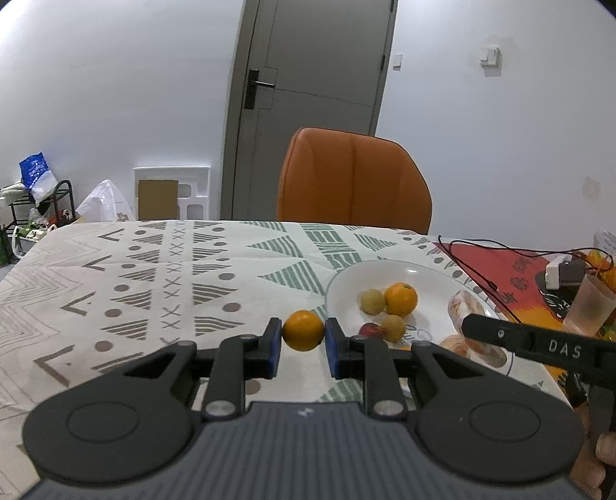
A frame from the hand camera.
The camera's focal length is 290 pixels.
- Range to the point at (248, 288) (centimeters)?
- Approximately 30.5 cm
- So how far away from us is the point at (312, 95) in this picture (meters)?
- Approximately 1.426 m
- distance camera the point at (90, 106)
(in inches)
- Approximately 43.2 in
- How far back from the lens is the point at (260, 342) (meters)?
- Approximately 0.109 m
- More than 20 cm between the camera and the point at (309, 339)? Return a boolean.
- False
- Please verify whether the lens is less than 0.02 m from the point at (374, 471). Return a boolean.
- False
